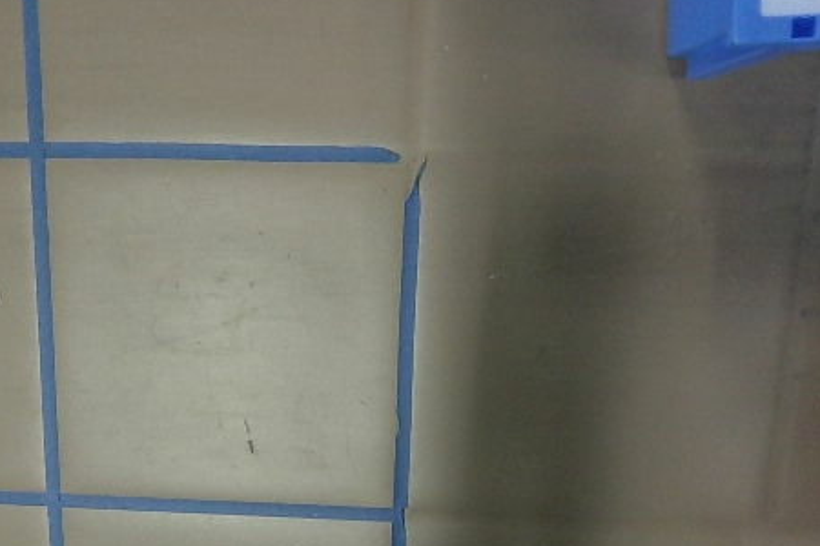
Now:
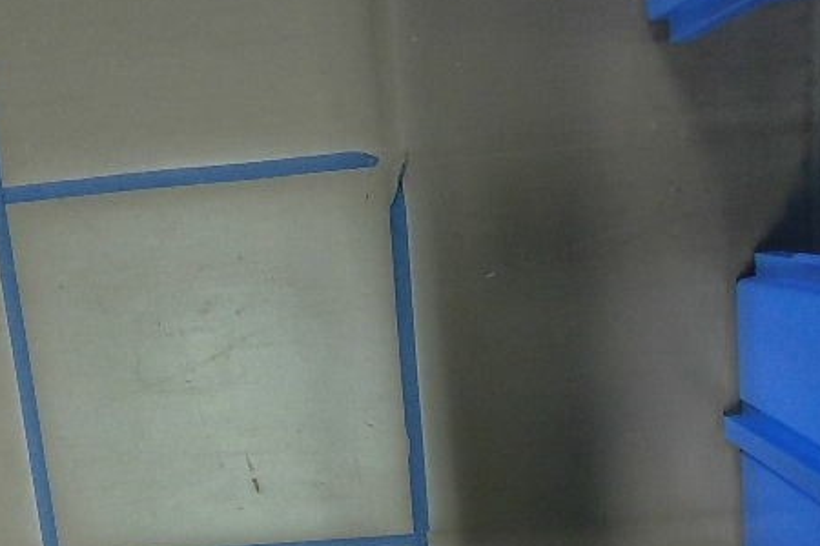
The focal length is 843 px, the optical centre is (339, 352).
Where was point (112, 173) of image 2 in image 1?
[149, 140]
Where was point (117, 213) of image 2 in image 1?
[149, 179]
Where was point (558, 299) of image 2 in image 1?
[552, 306]
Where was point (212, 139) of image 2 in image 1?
[246, 119]
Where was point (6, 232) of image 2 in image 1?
[43, 184]
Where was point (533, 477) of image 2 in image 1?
[509, 469]
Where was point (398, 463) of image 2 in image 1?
[385, 441]
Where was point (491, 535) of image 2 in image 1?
[463, 519]
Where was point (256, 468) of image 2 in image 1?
[252, 431]
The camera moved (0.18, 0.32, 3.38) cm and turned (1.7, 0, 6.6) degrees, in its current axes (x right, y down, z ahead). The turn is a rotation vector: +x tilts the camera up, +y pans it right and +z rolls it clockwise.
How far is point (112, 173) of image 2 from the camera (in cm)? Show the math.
Match in image 1: (149, 140)
Lens distortion: small
Without the rotation = (149, 140) rotated by (-1.7, 0, -6.6) degrees = (129, 189)
Disparity in x = 129 - 112 = 17 px
Pixels from centre = 129 - 339 = -210 px
Depth = (focal length × move right - pixels from centre × move ahead) / disparity = (843 × 0.18 - (-210) × 3.38) / 17 = (151.74 - (-709.8)) / 17 = 861.54 / 17 = 50.7 cm
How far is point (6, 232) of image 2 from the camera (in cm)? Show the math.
Match in image 1: (43, 184)
Lens distortion: small
Without the rotation = (43, 184) rotated by (-1.7, 0, -6.6) degrees = (29, 245)
Disparity in x = 29 - 6 = 23 px
Pixels from centre = 29 - 339 = -310 px
Depth = (focal length × move right - pixels from centre × move ahead) / disparity = (843 × 0.18 - (-310) × 3.38) / 23 = (151.74 - (-1047.8)) / 23 = 1199.54 / 23 = 52.2 cm
